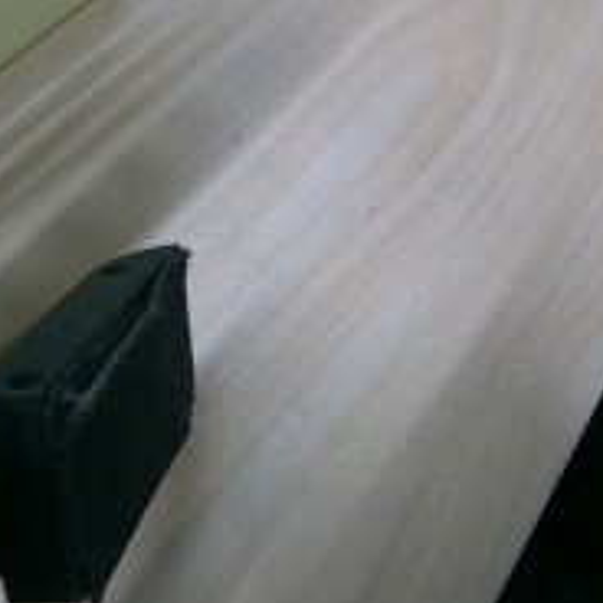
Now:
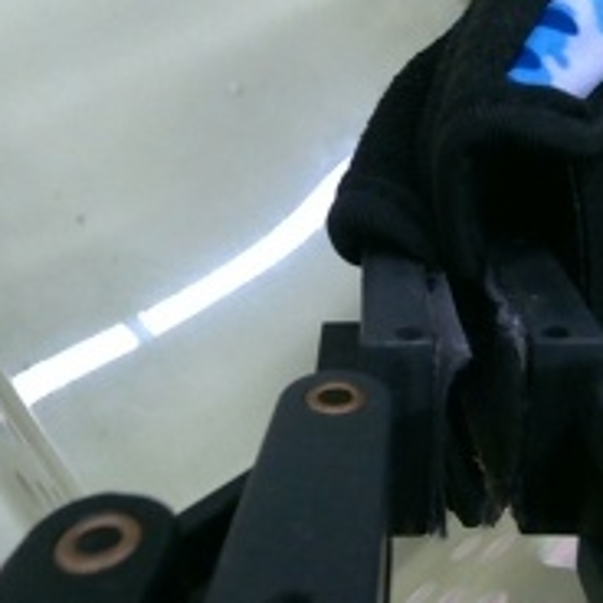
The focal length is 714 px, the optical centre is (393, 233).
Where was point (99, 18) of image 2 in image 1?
out of view
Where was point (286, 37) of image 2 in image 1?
out of view
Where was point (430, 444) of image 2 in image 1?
on the gripper
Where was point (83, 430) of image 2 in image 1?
out of view
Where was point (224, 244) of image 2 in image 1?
out of view
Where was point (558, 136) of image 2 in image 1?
moved
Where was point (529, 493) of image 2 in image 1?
on the gripper
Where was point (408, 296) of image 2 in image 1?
on the gripper
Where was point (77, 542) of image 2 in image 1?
on the gripper
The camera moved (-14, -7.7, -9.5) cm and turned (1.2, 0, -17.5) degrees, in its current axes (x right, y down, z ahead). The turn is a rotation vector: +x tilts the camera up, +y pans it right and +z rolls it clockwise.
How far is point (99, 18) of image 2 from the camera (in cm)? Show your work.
Match in image 1: out of view, so can't triangulate
Estimated depth ≈ 21.2 cm
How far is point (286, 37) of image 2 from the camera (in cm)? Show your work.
Match in image 1: out of view, so can't triangulate
Estimated depth ≈ 23.1 cm
